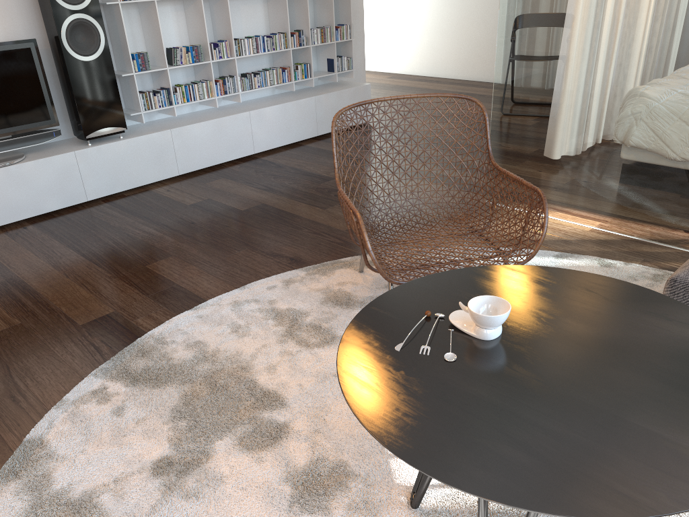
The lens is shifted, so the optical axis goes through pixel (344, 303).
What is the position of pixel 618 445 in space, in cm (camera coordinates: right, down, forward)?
(46, 24, 99)

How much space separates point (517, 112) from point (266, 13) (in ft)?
7.94

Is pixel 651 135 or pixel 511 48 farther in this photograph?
pixel 511 48

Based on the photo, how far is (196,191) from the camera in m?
3.77

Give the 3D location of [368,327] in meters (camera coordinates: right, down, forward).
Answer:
(0.05, 0.06, 1.35)

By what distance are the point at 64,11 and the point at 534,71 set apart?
252cm

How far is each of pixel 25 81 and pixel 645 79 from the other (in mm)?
3190

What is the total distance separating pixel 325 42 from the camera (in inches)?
186

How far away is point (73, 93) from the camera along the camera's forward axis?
11.2 feet

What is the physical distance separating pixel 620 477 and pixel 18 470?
1.54 metres

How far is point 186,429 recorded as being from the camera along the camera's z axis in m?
1.78

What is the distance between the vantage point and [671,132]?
2555 mm

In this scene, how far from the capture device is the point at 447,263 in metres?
2.25

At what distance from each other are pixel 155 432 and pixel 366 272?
121 cm

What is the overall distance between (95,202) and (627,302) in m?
3.22

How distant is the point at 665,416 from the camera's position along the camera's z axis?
105cm

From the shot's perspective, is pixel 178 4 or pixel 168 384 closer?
pixel 168 384

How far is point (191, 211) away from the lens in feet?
11.3

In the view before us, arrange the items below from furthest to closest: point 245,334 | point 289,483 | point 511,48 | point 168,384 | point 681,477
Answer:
point 511,48
point 245,334
point 168,384
point 289,483
point 681,477

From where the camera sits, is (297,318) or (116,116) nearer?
(297,318)

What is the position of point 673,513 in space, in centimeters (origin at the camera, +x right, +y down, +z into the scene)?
(48, 31, 87)

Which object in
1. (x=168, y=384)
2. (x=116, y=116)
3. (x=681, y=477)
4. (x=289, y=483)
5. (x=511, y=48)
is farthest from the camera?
(x=116, y=116)

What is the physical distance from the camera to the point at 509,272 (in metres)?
1.56
